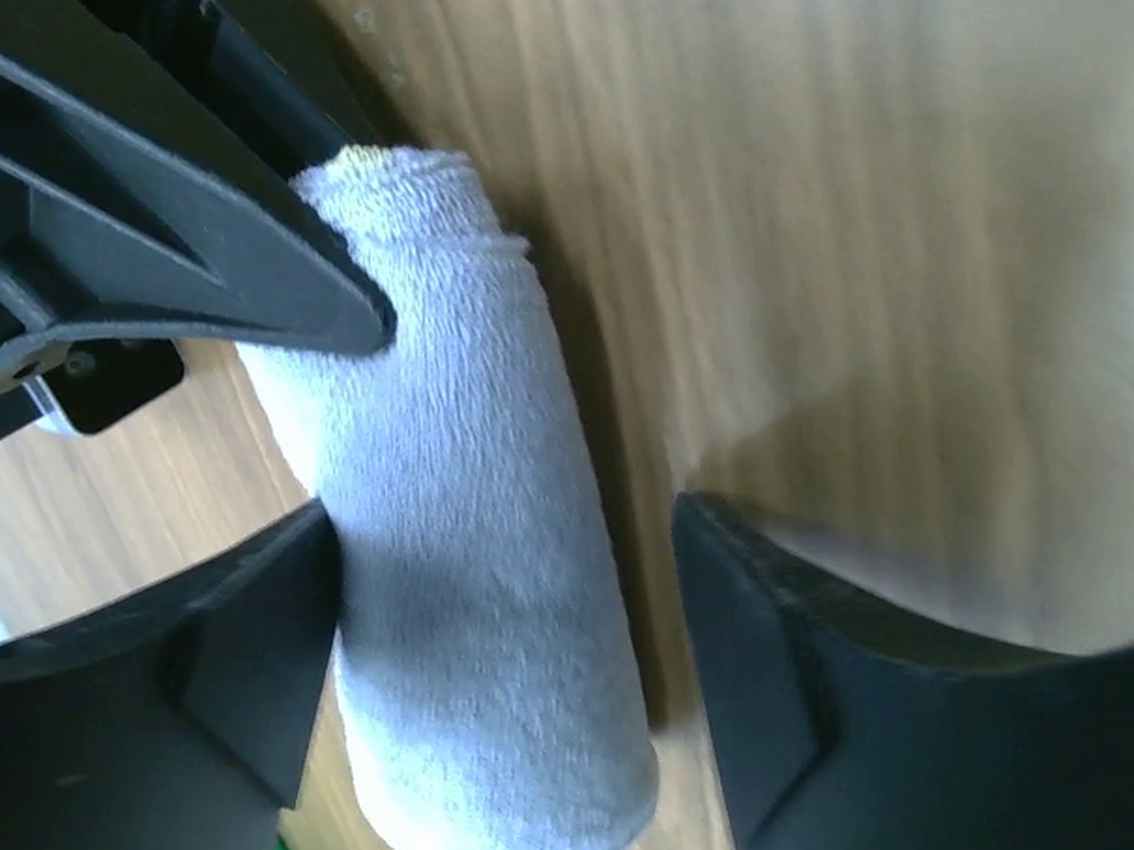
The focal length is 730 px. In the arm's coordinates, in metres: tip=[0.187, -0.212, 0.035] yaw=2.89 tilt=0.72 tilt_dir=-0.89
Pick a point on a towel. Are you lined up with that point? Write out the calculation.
Towel: at (491, 704)
Spot straight below the gripper: (511, 504)
Gap right in the picture ≈ 0.016 m (measured in the arm's xy plane; from this camera angle, the point appears left of the landing spot)
Gap up in the picture ≈ -0.022 m
Picture right, in the arm's axes = (cos(yaw), sin(yaw)) = (cos(2.89), sin(2.89)) = (-0.969, 0.249)
Picture up, in the arm's axes = (-sin(yaw), cos(yaw)) = (-0.249, -0.969)
Move = gap right · picture right + gap up · picture up = 0.016 · (-0.969, 0.249) + (-0.022) · (-0.249, -0.969) = (-0.010, 0.025) m
Target = tip + move = (0.187, -0.212) + (-0.010, 0.025) = (0.177, -0.187) m
Length of the move = √((-0.010)² + 0.025²) = 0.027 m
Lined up (within 0.02 m)? 0.027 ≥ 0.02, so no
